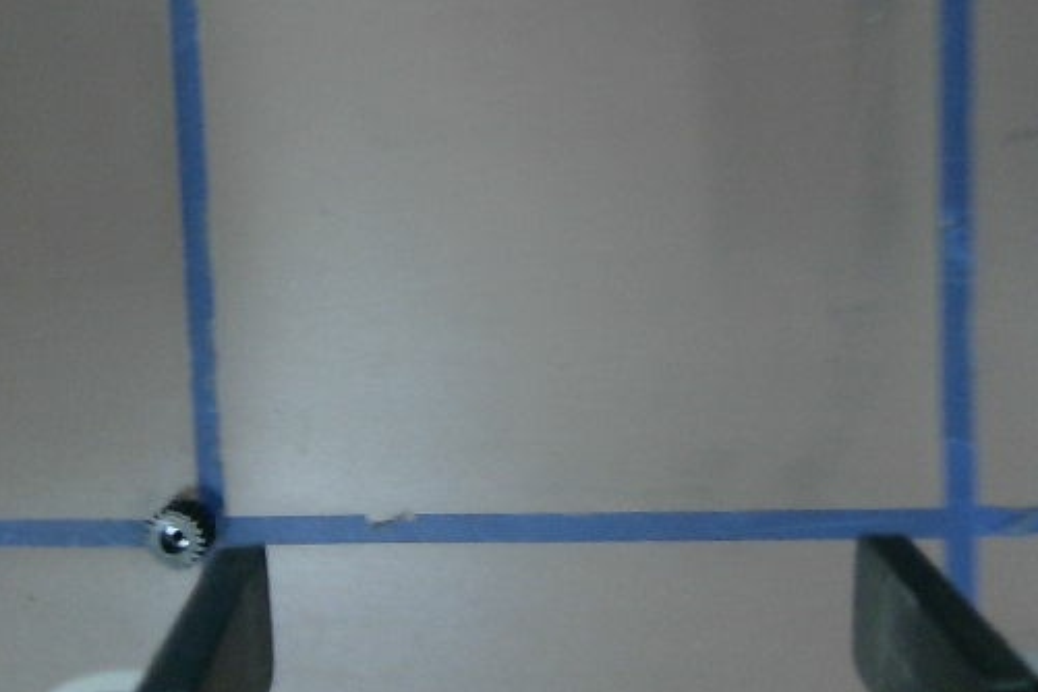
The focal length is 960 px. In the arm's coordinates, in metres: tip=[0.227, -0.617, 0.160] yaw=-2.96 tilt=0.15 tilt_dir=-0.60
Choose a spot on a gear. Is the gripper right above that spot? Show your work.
Gear: pixel (179, 535)
Where the gripper would land: (575, 386)
Offset right in the image ≈ -0.138 m
Offset up in the image ≈ -0.051 m
Image right, in the arm's axes = (cos(yaw), sin(yaw)) = (cos(-2.96), sin(-2.96)) = (-0.984, -0.181)
Image up, in the arm's axes = (-sin(yaw), cos(yaw)) = (0.181, -0.984)
Move = offset right × image right + offset up × image up = -0.138 × (-0.984, -0.181) + (-0.051) × (0.181, -0.984) = (0.127, 0.075) m
Goal = tip + move = (0.227, -0.617) + (0.127, 0.075) = (0.354, -0.542) m
Distance to move = √(0.127² + 0.075²) = 0.147 m
Lined up (within 0.02 m)? 0.147 ≥ 0.02, so no
